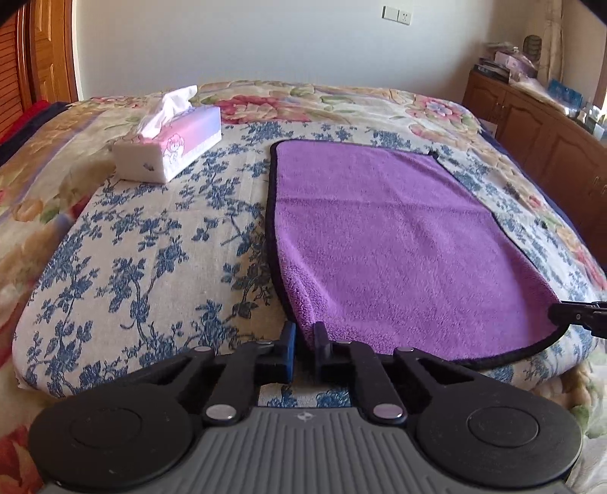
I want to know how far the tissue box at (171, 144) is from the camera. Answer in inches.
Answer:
Roughly 11.2 inches.
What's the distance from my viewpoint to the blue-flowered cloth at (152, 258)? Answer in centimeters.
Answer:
Roughly 21.6 centimeters.
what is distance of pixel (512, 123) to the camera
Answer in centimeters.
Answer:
Roughly 108.0 centimeters.
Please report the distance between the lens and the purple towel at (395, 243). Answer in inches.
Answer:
Roughly 10.0 inches.
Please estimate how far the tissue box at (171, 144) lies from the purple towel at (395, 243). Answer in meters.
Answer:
Roughly 0.272 meters.
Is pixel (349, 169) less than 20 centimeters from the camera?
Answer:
No.
